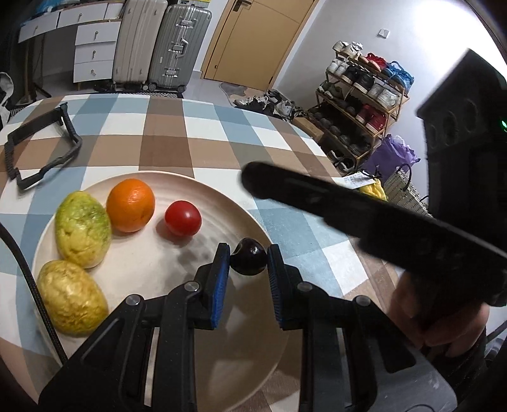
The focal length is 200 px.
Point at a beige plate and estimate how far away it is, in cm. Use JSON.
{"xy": [158, 269], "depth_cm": 13.3}
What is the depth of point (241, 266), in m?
0.122
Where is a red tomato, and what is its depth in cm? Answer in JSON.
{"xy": [182, 218], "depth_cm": 14.4}
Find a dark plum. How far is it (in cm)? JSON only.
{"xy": [250, 264], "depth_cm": 12.1}
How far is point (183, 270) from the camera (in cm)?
14.1
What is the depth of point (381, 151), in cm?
102.9
